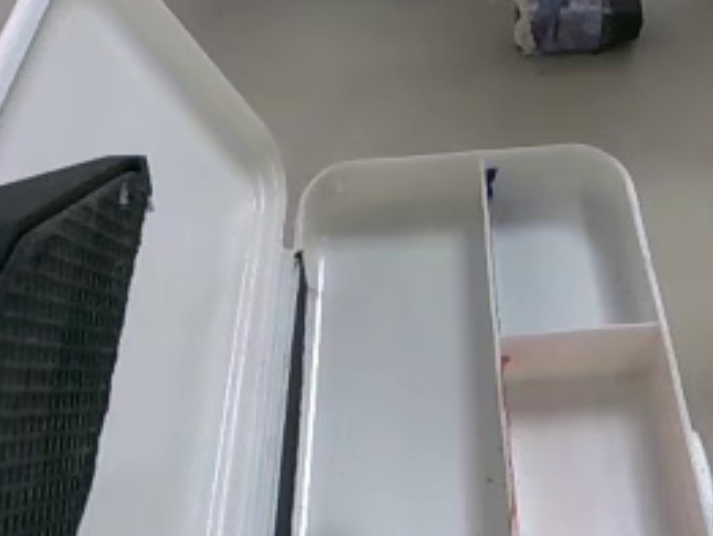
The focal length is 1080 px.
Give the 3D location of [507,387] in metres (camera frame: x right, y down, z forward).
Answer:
(0.036, 0.028, 0.257)

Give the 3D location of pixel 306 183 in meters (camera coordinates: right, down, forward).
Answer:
(-0.014, -0.024, 0.304)

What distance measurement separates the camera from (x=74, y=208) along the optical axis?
0.09m

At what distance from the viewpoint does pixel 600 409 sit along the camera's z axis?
0.819ft

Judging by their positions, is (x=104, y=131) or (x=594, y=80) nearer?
(x=104, y=131)

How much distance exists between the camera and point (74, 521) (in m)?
0.09

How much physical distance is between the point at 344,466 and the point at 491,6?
17.5 cm

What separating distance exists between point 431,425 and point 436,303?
0.115ft

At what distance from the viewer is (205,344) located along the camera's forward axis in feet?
0.76

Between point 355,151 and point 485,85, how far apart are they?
0.159ft

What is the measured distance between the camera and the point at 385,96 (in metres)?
0.33

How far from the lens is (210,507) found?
0.22m

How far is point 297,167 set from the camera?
31.0 cm

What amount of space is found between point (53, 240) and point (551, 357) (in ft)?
0.61

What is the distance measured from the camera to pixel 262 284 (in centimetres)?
26.0

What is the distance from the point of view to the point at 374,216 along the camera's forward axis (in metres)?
0.29

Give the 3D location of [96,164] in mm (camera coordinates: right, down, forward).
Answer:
(-24, -10, 101)

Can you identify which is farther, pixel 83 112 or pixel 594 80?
pixel 594 80

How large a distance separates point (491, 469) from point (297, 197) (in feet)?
0.32
